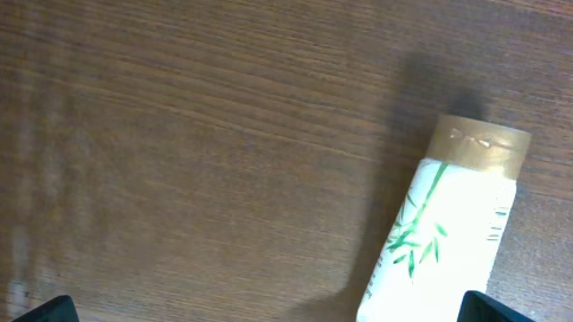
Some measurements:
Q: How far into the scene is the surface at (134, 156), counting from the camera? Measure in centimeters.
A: 24.9
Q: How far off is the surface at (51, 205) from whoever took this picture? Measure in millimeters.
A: 252
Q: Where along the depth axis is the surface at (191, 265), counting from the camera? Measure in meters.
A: 0.257
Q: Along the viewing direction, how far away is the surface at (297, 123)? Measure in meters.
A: 0.247
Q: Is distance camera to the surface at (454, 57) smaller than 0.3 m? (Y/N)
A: Y
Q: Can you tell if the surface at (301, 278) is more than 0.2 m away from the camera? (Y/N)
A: Y
